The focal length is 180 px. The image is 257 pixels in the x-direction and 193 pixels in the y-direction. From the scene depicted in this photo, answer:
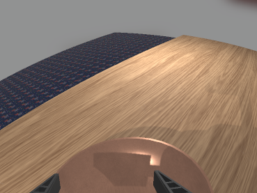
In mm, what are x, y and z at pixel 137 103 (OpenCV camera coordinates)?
(18, 15, 396)

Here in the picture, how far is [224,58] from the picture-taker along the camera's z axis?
2.025 feet

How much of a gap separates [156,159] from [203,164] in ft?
0.257

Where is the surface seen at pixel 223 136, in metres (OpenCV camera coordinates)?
(0.167, 0.064, 0.287)

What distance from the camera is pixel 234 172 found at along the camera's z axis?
0.223 meters

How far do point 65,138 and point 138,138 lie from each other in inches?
6.11

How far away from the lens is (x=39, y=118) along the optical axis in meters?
0.383

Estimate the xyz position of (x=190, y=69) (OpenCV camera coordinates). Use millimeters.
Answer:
(187, -83, 531)

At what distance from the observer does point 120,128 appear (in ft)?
1.079

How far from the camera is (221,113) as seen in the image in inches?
13.54

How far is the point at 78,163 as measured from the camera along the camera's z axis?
8.50 inches

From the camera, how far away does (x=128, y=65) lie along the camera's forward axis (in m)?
0.593

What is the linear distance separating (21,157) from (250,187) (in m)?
0.378

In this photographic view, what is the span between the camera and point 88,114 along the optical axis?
0.378m

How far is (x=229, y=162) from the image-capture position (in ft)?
0.790
